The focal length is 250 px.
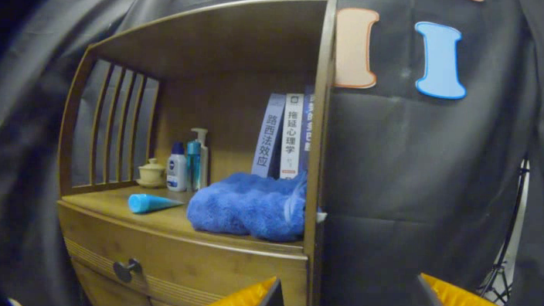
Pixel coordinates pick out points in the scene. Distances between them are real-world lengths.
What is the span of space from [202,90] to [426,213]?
0.78 meters

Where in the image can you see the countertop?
[105,201]

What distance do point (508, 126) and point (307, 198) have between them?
2.435 feet

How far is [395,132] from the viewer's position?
0.62 m

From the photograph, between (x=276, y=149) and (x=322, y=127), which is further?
(x=276, y=149)

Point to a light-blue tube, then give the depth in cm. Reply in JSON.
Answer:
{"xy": [153, 202], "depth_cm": 41.1}

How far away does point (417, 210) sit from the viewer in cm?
58.0

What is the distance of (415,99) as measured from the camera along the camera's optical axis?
61.6cm

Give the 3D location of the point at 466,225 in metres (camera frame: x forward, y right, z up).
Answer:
(0.558, 0.566, -0.239)

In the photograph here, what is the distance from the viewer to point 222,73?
2.354ft

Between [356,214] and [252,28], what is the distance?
0.56m

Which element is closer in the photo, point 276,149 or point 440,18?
point 276,149

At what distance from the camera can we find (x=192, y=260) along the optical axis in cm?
29.9

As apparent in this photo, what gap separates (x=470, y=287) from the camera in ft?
1.89

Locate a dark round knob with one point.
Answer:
(124, 270)

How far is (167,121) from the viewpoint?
30.43 inches

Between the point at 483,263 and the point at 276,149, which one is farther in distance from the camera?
the point at 483,263

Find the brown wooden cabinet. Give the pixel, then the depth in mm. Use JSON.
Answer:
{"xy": [189, 260], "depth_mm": 300}

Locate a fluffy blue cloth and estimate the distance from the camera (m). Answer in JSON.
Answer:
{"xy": [248, 206], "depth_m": 0.297}

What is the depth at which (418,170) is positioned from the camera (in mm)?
590

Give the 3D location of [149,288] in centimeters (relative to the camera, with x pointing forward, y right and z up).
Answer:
(32.4, -22.5, -23.1)

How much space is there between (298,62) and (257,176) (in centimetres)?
33.8
